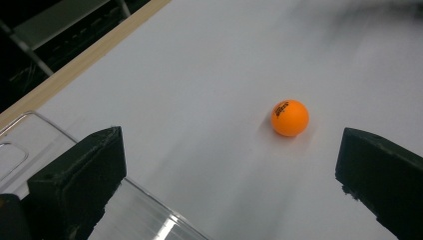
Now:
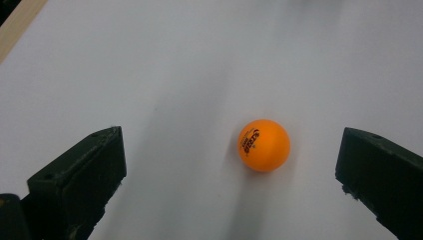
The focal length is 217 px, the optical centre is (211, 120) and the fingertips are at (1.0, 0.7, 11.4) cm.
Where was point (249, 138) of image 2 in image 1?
[281, 106]
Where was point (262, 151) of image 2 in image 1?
[289, 116]
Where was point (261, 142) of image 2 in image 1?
[288, 111]
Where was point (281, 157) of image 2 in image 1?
[301, 125]
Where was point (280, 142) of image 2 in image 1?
[302, 115]
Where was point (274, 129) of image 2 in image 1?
[299, 106]
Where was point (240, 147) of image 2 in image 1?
[273, 113]
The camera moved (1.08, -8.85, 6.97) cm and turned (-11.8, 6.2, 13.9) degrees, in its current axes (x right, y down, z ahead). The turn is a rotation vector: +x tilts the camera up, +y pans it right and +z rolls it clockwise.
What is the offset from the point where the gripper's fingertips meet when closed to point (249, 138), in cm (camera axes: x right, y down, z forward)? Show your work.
In image 1: (281, 106)
Lens distortion: small
Corrected for the turn = (281, 106) rotated by (11.8, -6.2, -13.9) degrees = (247, 47)
Shift in y = 47 - 138 = -91 px
Pixels from centre = 47 - 120 = -73 px
Depth = (focal length * move down - pixels from centre * move ahead) / shift = (217 * (-8.85) - (-73) * 6.97) / (-91) = (-1920.45 - (-508.81)) / (-91) = -1411.64 / (-91) = 15.5 cm
Right of the camera = (x - centre x) * depth / focal length = (249 - 211) * 15.5 / 217 = 2.7 cm
Down from the camera = (y - centre y) * depth / focal length = (138 - 120) * 15.5 / 217 = 1.3 cm
From the fingertips = (right, down, depth) - fingertips = (2.7, 1.3, 15.5) - (1.0, 0.7, 11.4) = (1.7, 0.6, 4.1) cm
Would the fingertips close on that exact spot? no
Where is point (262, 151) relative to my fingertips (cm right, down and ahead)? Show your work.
In image 1: (289, 116)
Lens distortion: small
Corrected for the turn = (289, 116) rotated by (11.8, -6.2, -13.9) degrees = (257, 56)
Shift in y = 56 - 151 = -95 px
Pixels from centre = 56 - 120 = -64 px
Depth = (focal length * move down - pixels from centre * move ahead) / shift = (217 * (-8.85) - (-64) * 6.97) / (-95) = (-1920.45 - (-446.08)) / (-95) = -1474.37 / (-95) = 15.5 cm
Right of the camera = (x - centre x) * depth / focal length = (262 - 211) * 15.5 / 217 = 3.6 cm
Down from the camera = (y - centre y) * depth / focal length = (151 - 120) * 15.5 / 217 = 2.2 cm
From the fingertips = (right, down, depth) - fingertips = (3.6, 2.2, 15.5) - (1.0, 0.7, 11.4) = (2.6, 1.5, 4.1) cm
Would the fingertips close on that exact spot? no
